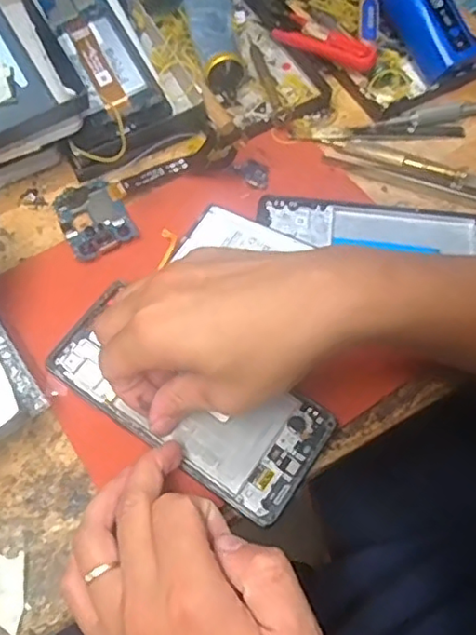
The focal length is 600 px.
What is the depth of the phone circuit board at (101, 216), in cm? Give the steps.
Endpoints: (77, 186), (109, 252)
Actual size ≈ 5.1 cm
Apparent size = √((109 − 77)² + (252 − 186)²) = 73 px
Depth = focal length × actual size / apparent size = 600 × 5.1 / 73 = 41.9 cm
